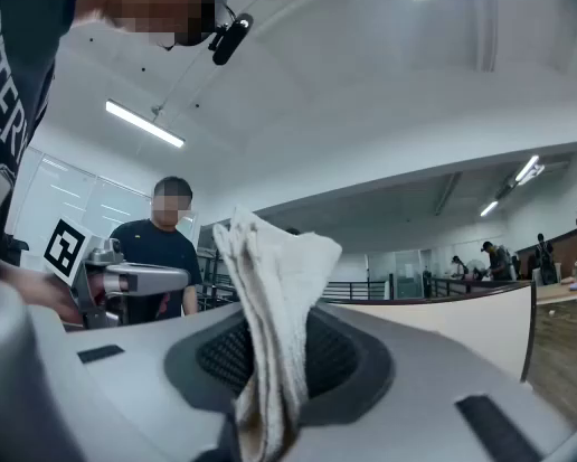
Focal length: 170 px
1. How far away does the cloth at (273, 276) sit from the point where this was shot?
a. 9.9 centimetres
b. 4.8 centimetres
a
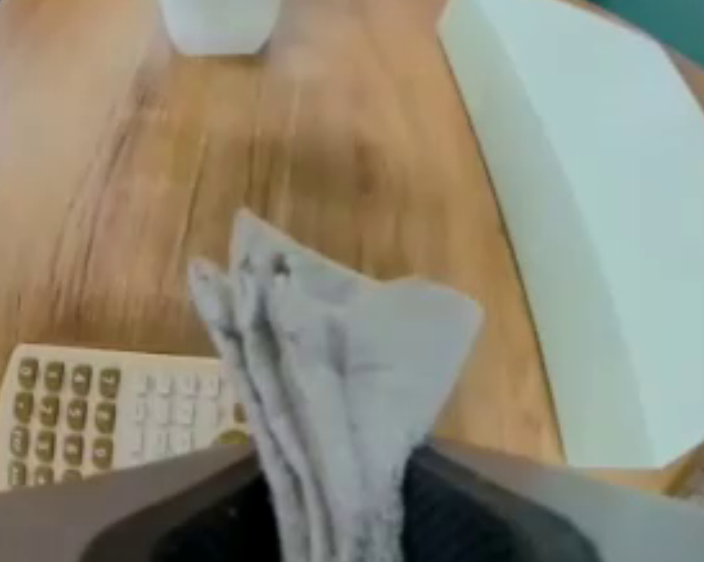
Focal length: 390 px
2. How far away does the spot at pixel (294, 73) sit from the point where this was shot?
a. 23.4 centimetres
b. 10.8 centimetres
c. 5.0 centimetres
a
